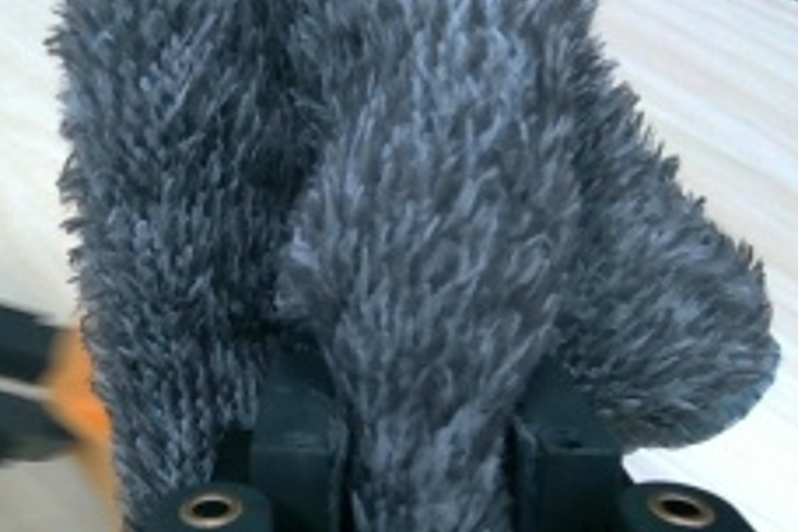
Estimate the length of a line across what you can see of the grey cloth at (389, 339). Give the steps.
Actual size ~ 9.0 cm
Edge pixels: (89, 339), (775, 339)
Apparent size = 775 - 89 = 686 px
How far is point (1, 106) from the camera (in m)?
0.332
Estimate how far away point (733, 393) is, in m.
0.106
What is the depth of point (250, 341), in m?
0.089
